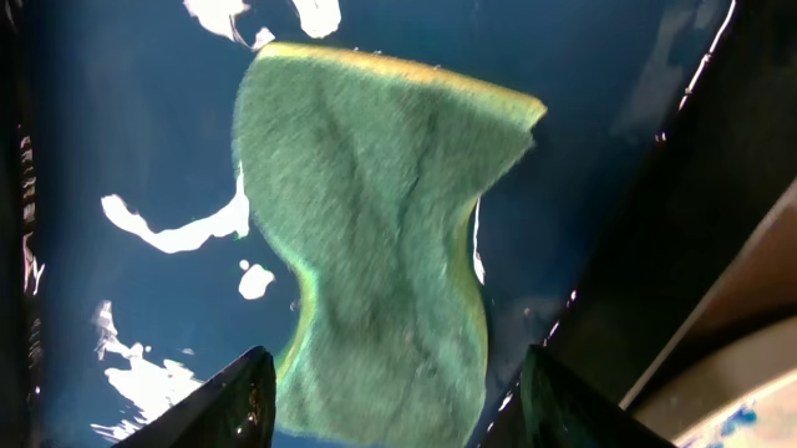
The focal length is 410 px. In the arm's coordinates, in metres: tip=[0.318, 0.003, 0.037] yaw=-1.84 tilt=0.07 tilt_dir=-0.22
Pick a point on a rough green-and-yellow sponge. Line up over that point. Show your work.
Rough green-and-yellow sponge: at (380, 137)
Spot straight below the gripper: (396, 289)
Offset right in the image ~ -0.005 m
Offset up in the image ~ 0.047 m
Image right, in the arm's axes = (cos(yaw), sin(yaw)) = (cos(-1.84), sin(-1.84)) = (-0.266, -0.964)
Image up, in the arm's axes = (-sin(yaw), cos(yaw)) = (0.964, -0.266)
Move = offset right * image right + offset up * image up = -0.005 * (-0.266, -0.964) + 0.047 * (0.964, -0.266) = (0.047, -0.008) m
New position = tip + move = (0.318, 0.003) + (0.047, -0.008) = (0.365, -0.005) m
Length of the move = sqrt(0.047**2 + (-0.008)**2) = 0.048 m
Lined up before the move (within 0.02 m)? 0.048 >= 0.02, so no
